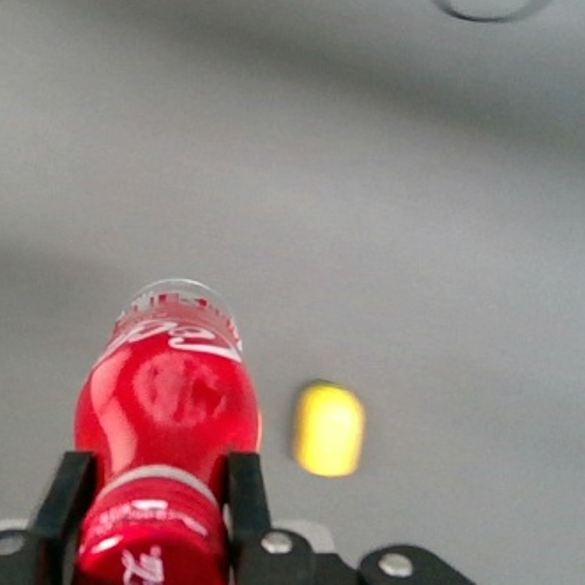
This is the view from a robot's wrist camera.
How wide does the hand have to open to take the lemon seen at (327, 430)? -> I'd estimate 6.1 centimeters.
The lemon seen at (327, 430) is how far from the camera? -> About 57.6 centimeters.
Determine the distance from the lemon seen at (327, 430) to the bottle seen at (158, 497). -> Looks like 48.6 centimeters.
